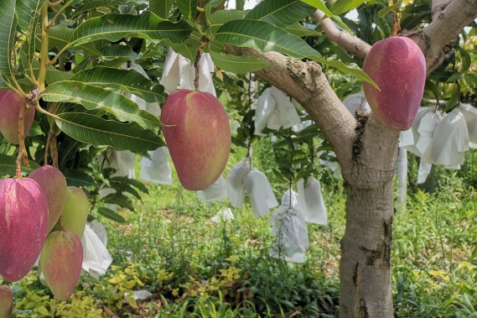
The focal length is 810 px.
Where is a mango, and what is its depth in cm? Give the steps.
Pixel: (16, 225)
Opposite edges: (12, 282), (18, 178)
Span in pixels = sqrt((18 - 12)^2 + (282 - 178)^2) = 104 px
Real span ≈ 12.3 cm
Distance from the camera = focal length * real span / span in pixels = 810 * 12.3 / 104 = 95.8 cm
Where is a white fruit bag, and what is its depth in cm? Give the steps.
Pixel: (95, 250)
Opposite edges: (93, 221), (97, 278)
Span in pixels = sqrt((97 - 93)^2 + (278 - 221)^2) = 57 px
Real span ≈ 13.3 cm
Distance from the camera = focal length * real span / span in pixels = 810 * 13.3 / 57 = 189.0 cm
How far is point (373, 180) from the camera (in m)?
1.661
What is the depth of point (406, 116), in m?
1.100
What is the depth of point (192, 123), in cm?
103.7
